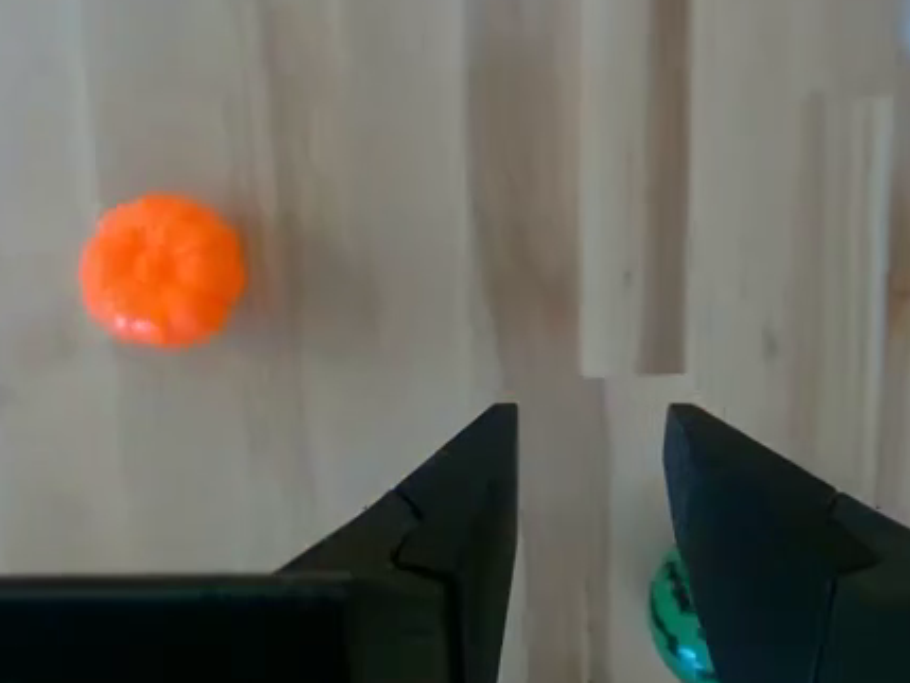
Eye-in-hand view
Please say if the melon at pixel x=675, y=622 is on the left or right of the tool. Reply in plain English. Right, I think.
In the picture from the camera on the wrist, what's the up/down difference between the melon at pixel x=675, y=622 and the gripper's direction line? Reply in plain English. Go 14.0 centimetres down.
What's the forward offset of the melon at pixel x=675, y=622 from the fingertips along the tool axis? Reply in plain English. I'd say 10.8 centimetres.
